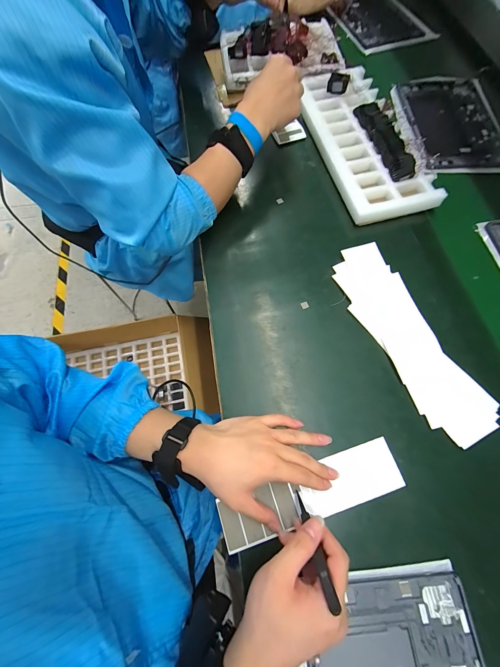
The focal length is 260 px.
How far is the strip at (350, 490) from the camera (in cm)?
31.4
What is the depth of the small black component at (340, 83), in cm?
51.7
